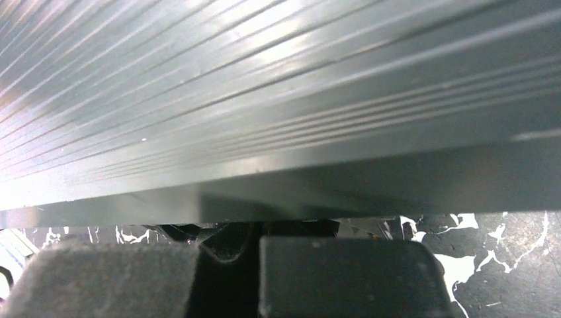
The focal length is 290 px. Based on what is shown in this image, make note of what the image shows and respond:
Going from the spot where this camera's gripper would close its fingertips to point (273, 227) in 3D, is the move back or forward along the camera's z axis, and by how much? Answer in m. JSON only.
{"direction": "back", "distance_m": 0.061}

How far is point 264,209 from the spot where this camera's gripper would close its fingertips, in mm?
96

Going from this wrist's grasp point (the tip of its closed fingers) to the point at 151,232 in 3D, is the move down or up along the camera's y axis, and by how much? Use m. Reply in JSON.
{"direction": "down", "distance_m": 0.041}

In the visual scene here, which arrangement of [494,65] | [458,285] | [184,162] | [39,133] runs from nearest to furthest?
1. [494,65]
2. [184,162]
3. [39,133]
4. [458,285]

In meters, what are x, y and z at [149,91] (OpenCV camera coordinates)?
(-0.027, -0.015, 0.059)

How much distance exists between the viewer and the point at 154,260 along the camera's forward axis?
33 mm

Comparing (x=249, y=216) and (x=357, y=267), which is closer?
(x=357, y=267)

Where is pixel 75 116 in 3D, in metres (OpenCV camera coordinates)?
(-0.054, -0.012, 0.075)

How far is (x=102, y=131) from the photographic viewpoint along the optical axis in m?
0.070

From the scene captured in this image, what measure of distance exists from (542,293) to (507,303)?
1.3 centimetres

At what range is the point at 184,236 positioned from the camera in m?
0.173

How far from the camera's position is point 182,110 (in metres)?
0.056

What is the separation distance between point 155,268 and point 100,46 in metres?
0.057

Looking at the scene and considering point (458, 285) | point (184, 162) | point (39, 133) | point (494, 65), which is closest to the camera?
point (494, 65)

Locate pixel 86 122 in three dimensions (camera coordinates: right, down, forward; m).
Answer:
(-0.050, -0.010, 0.072)

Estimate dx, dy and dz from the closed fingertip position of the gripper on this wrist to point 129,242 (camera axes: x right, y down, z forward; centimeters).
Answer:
(-12.9, 5.5, 10.8)

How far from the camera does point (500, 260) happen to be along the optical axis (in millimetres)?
116

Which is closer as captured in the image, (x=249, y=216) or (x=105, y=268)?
(x=105, y=268)

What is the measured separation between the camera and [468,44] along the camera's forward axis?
0.033 meters

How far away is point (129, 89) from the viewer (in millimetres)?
62

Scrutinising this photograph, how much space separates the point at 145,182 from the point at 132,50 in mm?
28

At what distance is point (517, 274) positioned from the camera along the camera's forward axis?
0.114m

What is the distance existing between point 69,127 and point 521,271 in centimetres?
16.6

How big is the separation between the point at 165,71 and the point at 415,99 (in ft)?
0.152

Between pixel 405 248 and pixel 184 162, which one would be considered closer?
pixel 405 248

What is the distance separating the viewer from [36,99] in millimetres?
84

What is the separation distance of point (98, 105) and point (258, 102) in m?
0.045
